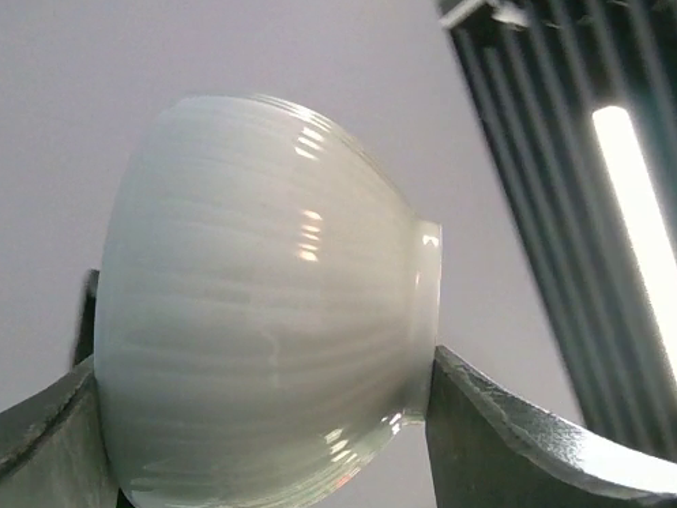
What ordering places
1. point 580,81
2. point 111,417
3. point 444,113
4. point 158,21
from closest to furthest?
point 111,417
point 158,21
point 444,113
point 580,81

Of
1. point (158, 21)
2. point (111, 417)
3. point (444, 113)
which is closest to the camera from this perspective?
point (111, 417)

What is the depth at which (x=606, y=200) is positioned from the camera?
8.368 ft

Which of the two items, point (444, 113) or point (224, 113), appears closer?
point (224, 113)

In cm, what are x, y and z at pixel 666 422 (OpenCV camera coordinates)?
(144.7, 75.0, 265.7)

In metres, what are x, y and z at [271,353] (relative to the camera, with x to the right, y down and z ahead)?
(-0.014, 0.020, 0.118)

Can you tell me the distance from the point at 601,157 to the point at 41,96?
90.64 inches

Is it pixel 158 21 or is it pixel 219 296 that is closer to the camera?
pixel 219 296

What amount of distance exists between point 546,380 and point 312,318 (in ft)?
3.059

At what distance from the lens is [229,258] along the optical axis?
0.117 m

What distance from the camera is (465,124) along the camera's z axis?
93.0 centimetres

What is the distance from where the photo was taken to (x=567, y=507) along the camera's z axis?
0.226ft

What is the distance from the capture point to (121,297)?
116mm

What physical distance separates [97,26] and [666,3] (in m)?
1.982

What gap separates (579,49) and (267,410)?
258.5 cm

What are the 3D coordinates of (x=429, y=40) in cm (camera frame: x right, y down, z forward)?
(13.5, -32.2, 91.4)

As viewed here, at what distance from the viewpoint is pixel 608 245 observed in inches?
102.88

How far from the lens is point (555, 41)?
250.8cm

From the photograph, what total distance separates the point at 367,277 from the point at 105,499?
0.069m

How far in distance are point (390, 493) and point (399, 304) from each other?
2.702 ft

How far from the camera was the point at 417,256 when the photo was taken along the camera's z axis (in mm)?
139

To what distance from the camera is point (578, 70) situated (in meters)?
2.401
